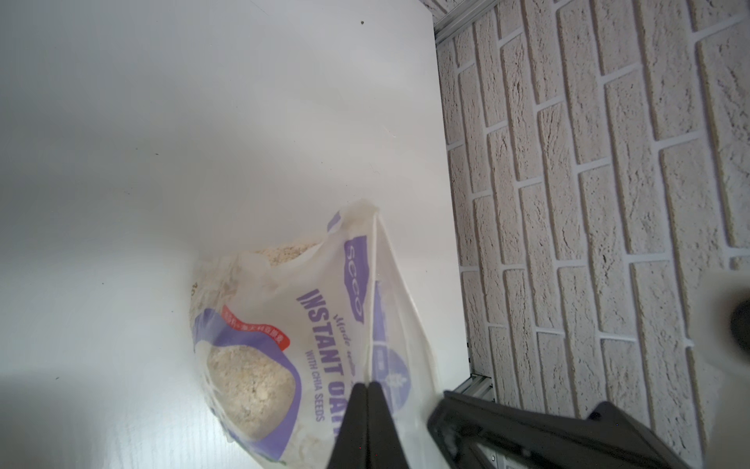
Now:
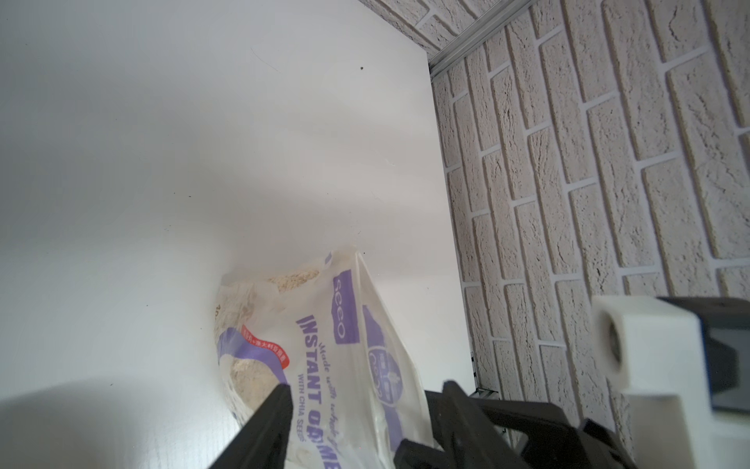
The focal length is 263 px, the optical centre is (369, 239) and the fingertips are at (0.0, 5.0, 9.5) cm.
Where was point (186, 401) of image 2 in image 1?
[155, 395]
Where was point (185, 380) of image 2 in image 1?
[153, 371]
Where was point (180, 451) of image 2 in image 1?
[147, 452]
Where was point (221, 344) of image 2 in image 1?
[197, 328]
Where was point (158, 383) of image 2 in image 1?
[119, 375]
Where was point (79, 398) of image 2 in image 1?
[14, 396]
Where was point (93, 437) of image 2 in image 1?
[34, 441]
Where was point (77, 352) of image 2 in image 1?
[11, 340]
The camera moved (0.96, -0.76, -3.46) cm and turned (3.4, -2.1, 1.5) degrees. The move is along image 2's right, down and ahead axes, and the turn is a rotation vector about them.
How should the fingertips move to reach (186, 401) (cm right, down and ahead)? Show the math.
Match in image 1: (155, 395)
Lens distortion: small
Without the rotation = (155, 395) rotated by (-3.4, 2.1, -1.5) degrees = (167, 418)
Shift in x = 167 - 186 = -19 px
Pixels from centre = 167 - 369 = -202 px
Depth = (focal length × move right - pixels from centre × move ahead) / shift = (263 × 0.96 - (-202) × (-3.46)) / (-19) = (252.48 - 698.92) / (-19) = -446.44 / (-19) = 23.5 cm
Right of the camera ≈ -16.4 cm
Down from the camera ≈ 13.5 cm
Offset = (right, down, depth) - fingertips = (-16.4, 13.5, 23.5) - (0.0, 5.0, 9.5) = (-16.4, 8.5, 14.0) cm
Between the fingers? no
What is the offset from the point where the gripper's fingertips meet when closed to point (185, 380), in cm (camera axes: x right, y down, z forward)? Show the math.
Match in image 1: (153, 371)
Lens distortion: small
Without the rotation = (153, 371) rotated by (-3.4, 2.1, -1.5) degrees = (166, 393)
Shift in x = 166 - 185 = -19 px
Pixels from centre = 166 - 369 = -203 px
Depth = (focal length × move right - pixels from centre × move ahead) / shift = (263 × 0.96 - (-203) × (-3.46)) / (-19) = (252.48 - 702.38) / (-19) = -449.9 / (-19) = 23.7 cm
Right of the camera ≈ -16.6 cm
Down from the camera ≈ 11.9 cm
Offset = (right, down, depth) - fingertips = (-16.6, 11.9, 23.7) - (0.0, 5.0, 9.5) = (-16.6, 6.9, 14.2) cm
Between the fingers? no
